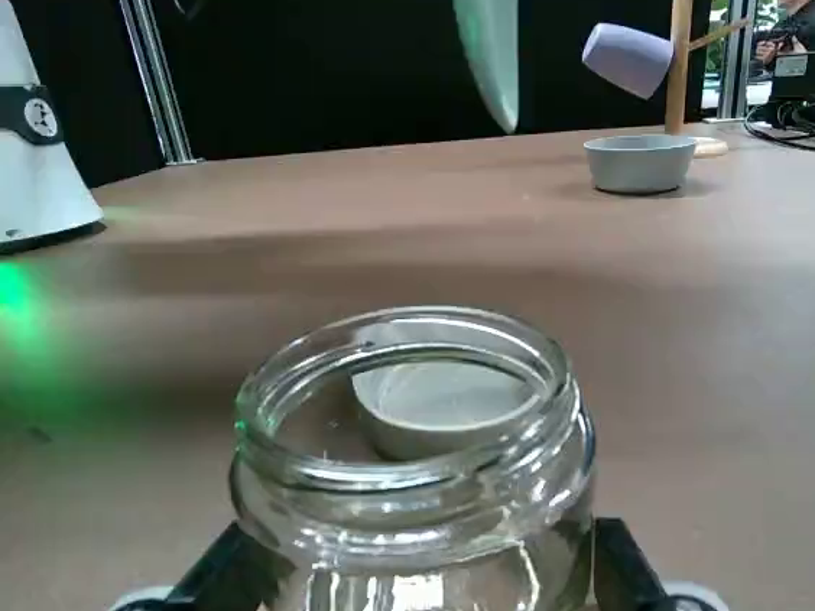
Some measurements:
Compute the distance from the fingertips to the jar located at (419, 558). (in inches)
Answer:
1.8 inches from the fingertips.
